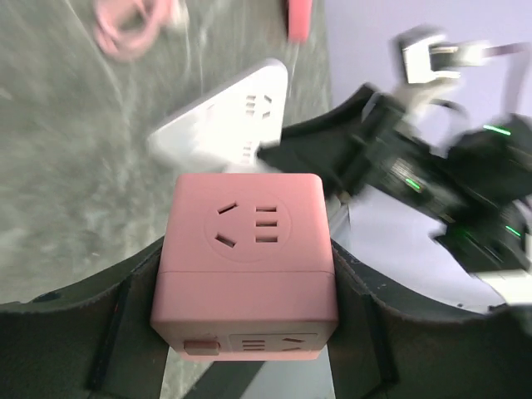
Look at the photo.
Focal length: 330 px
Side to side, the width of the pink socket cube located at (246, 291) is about 2.2 in.
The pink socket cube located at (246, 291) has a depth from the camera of 3.9 in.
